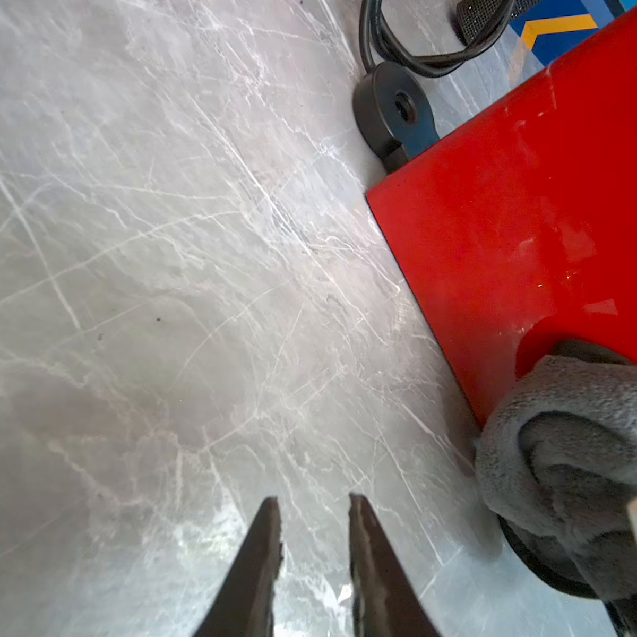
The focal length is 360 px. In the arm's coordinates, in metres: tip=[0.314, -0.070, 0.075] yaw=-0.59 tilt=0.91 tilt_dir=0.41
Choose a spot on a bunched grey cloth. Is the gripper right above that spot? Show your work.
Bunched grey cloth: pixel (590, 440)
Spot straight below the gripper: (230, 481)
Error right in the picture ≈ 0.149 m
Error up in the picture ≈ 0.013 m
Picture right, in the arm's axes = (cos(yaw), sin(yaw)) = (cos(-0.59), sin(-0.59)) = (0.831, -0.556)
Picture up, in the arm's axes = (-sin(yaw), cos(yaw)) = (0.556, 0.831)
Move = error right · picture right + error up · picture up = 0.149 · (0.831, -0.556) + 0.013 · (0.556, 0.831) = (0.131, -0.072) m
Target = tip + move = (0.314, -0.070) + (0.131, -0.072) = (0.445, -0.142) m
Length of the move = √(0.131² + (-0.072)²) = 0.149 m
Lined up (within 0.02 m)? 0.149 ≥ 0.02, so no
